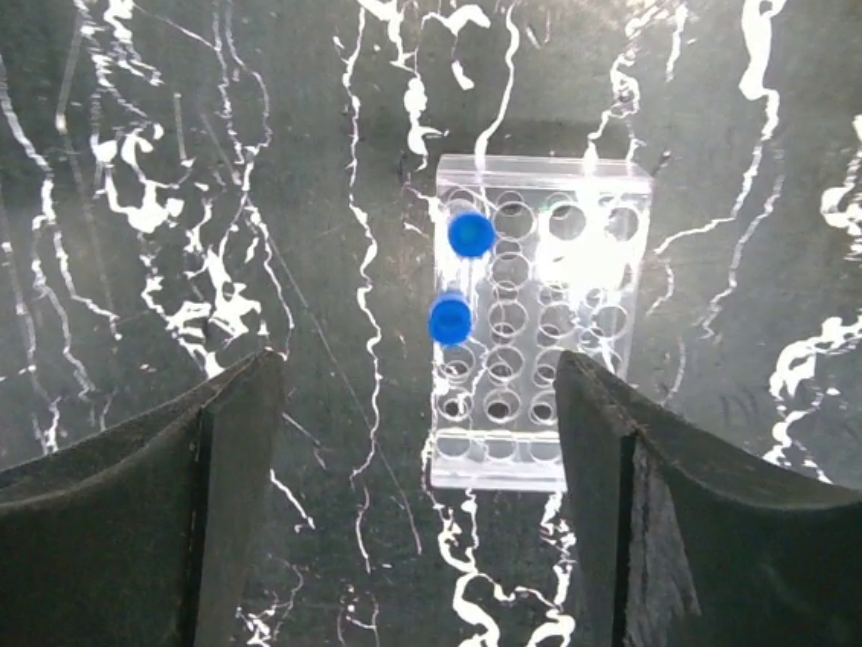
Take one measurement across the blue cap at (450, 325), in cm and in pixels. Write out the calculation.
True size ≈ 1.6 cm
Edge pixels: (450, 292), (450, 345)
Size in the image = 345 - 292 = 53 px
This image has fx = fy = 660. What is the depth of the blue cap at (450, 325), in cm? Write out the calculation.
Distance from the camera = focal length * true size / size in the image = 660 * 1.6 / 53 = 19.9 cm
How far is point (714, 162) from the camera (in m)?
0.26
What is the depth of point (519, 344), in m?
0.29
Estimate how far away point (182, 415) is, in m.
0.10
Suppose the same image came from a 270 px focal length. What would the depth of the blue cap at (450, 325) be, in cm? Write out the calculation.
Distance from the camera = focal length * true size / size in the image = 270 * 1.6 / 53 = 8.2 cm
